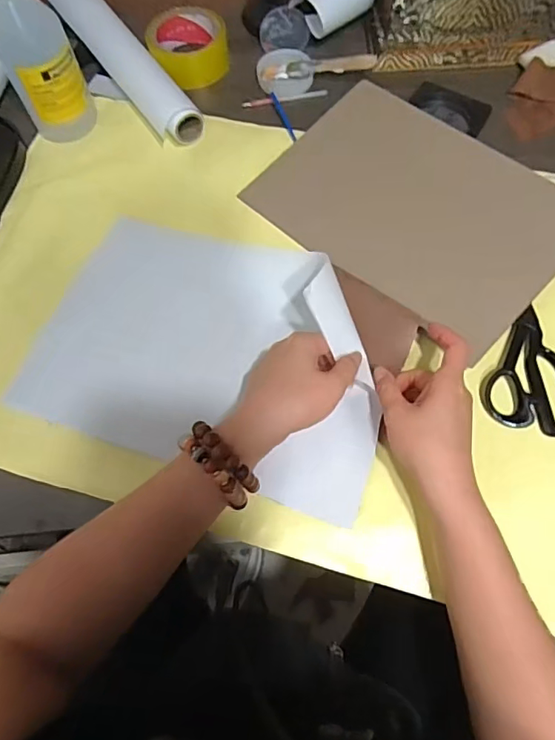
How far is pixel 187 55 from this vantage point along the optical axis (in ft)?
2.09

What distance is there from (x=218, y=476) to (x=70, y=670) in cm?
15.1

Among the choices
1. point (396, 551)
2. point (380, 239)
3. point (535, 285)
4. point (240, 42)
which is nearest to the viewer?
point (396, 551)

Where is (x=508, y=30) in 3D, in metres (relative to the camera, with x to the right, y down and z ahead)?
(0.275, -0.404, 0.625)

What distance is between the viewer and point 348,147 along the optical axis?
1.966ft

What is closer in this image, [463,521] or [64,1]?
[463,521]

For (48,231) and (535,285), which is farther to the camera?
(48,231)

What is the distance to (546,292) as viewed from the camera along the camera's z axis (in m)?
0.50

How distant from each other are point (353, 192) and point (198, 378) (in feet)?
0.89

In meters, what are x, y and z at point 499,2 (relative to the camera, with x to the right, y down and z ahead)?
(0.252, -0.418, 0.598)

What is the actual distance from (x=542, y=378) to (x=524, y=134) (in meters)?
0.30

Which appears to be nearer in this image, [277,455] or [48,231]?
[277,455]

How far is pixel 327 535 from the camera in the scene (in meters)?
0.45

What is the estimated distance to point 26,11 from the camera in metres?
0.52

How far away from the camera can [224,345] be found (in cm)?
52.5

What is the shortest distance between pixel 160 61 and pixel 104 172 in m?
0.15

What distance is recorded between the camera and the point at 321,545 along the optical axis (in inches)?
17.75

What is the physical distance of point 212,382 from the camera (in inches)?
20.54

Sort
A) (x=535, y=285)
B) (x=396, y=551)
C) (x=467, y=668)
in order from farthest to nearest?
(x=535, y=285), (x=396, y=551), (x=467, y=668)

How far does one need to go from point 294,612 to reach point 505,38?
3.362ft

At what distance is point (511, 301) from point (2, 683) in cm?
50.6

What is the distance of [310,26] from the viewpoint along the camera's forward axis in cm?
65.5

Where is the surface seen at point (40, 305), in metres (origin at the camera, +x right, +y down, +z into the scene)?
(-0.259, -0.070, 0.575)
